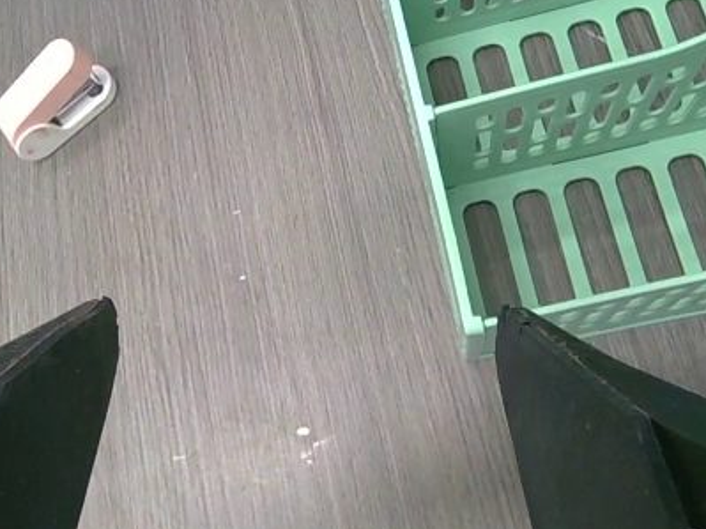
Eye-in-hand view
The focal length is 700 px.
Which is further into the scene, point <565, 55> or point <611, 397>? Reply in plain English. Point <565, 55> is more distant.
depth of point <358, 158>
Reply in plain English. Close to 350mm.
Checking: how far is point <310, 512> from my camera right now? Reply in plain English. Depth: 313mm.
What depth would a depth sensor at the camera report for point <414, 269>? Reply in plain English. Estimated at 332mm.
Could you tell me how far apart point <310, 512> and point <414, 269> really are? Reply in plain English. Best guess: 120mm.
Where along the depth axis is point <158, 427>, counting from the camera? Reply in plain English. Close to 333mm.
